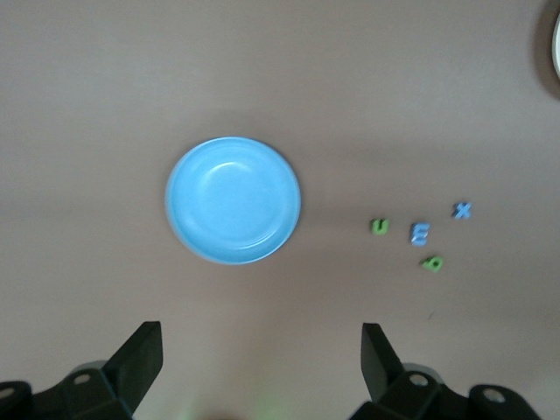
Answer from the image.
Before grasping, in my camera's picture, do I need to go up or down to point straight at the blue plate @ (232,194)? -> Up
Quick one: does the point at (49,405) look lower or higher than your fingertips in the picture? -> Lower
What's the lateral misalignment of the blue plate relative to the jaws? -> Left 70 millimetres
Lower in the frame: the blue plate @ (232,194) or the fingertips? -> The fingertips
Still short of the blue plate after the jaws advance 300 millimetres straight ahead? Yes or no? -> Yes
